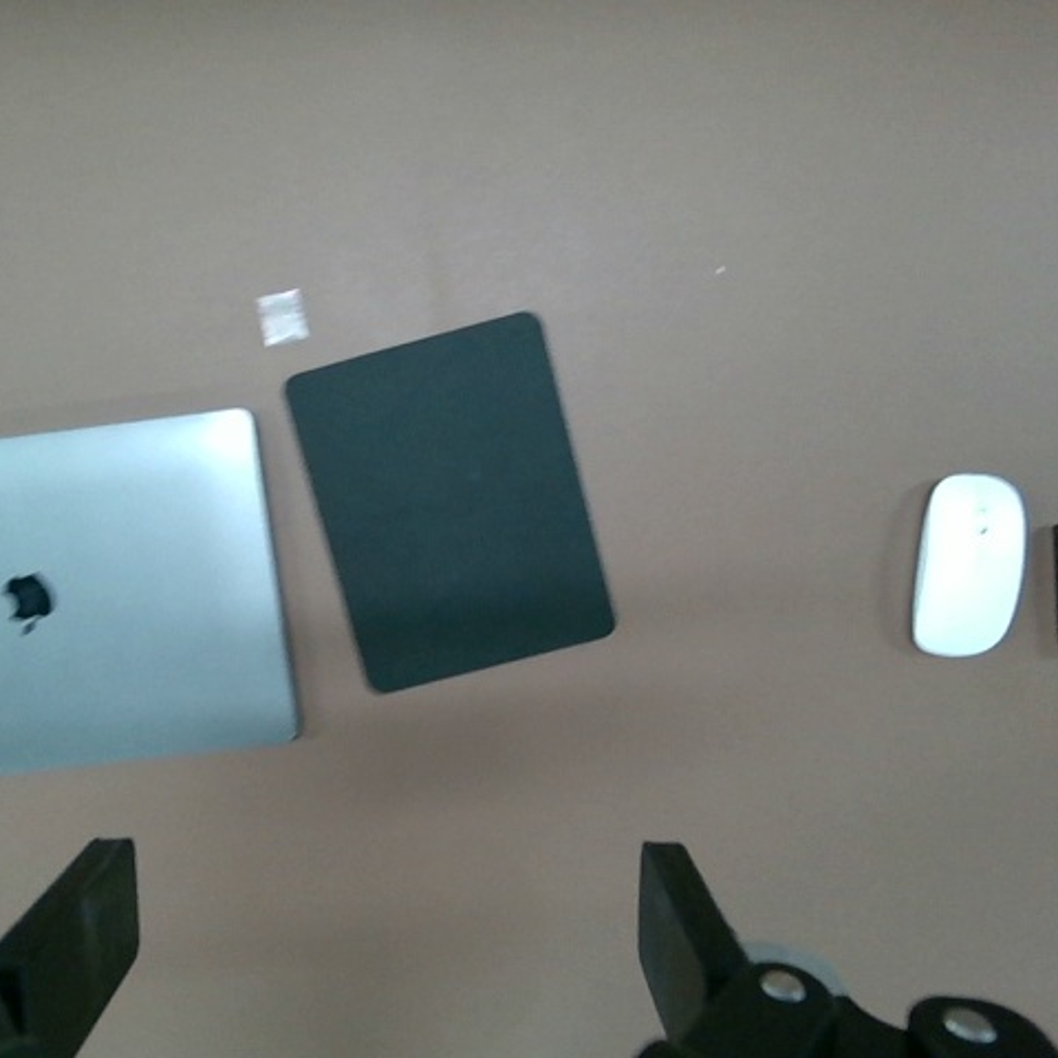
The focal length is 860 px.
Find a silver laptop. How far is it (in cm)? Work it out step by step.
Location: (47, 600)
Opposite edges: (11, 439), (53, 765)
Size in pixels = sqrt((53 - 11)**2 + (765 - 439)**2) = 329 px
Real size ~ 20.8 cm
Distance = focal length * real size / size in pixels = 860 * 20.8 / 329 = 54.4 cm
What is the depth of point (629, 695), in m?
0.546
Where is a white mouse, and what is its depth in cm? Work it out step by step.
Location: (977, 527)
Opposite edges: (962, 655), (980, 475)
Size in pixels = sqrt((980 - 962)**2 + (655 - 475)**2) = 181 px
Real size ~ 11.1 cm
Distance = focal length * real size / size in pixels = 860 * 11.1 / 181 = 52.7 cm
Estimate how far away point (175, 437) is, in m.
0.517
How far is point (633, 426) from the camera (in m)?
0.524
